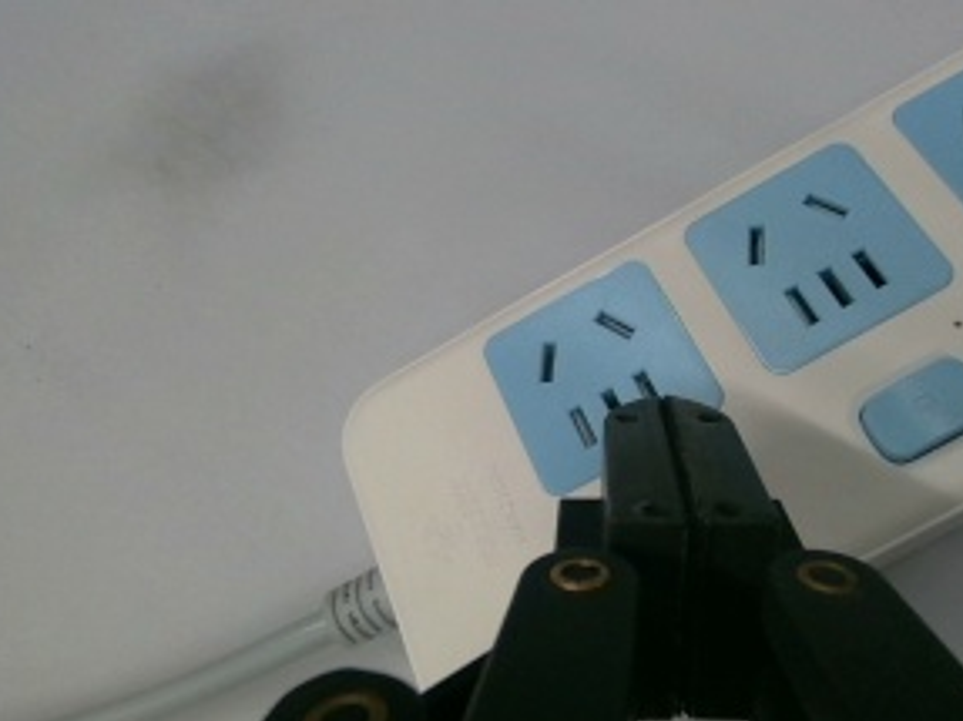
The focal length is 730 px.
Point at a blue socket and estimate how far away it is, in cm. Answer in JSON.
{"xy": [602, 380], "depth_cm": 12.6}
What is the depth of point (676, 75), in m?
0.179
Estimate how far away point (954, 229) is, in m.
0.118
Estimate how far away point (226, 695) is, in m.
0.158
